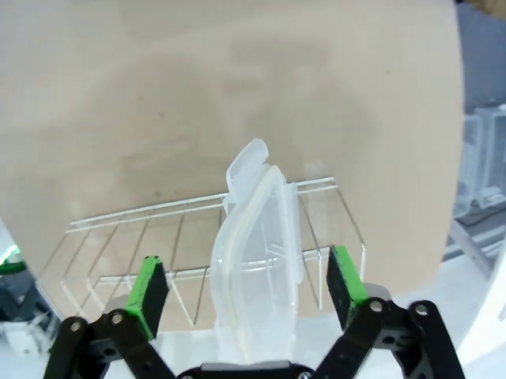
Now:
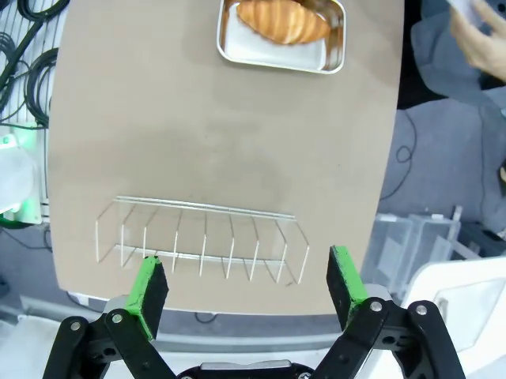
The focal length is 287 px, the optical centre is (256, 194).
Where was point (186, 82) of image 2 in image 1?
[82, 35]
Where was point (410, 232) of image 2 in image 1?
[482, 130]
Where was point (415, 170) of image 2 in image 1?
[468, 57]
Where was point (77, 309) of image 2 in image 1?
hidden
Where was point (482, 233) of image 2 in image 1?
out of view
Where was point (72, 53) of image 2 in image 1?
out of view
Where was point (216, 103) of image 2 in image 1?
[131, 41]
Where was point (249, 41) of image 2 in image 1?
out of view
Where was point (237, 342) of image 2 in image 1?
hidden
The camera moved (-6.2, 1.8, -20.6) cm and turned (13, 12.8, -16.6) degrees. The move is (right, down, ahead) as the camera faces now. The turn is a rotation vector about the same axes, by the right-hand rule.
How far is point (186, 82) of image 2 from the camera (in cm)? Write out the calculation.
Same point in image 1: (82, 35)
Lens distortion: too large to triangulate
Depth ≈ 41.5 cm
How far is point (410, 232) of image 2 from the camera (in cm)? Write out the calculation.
Same point in image 1: (482, 130)
Lens distortion: too large to triangulate
Depth ≈ 145.6 cm
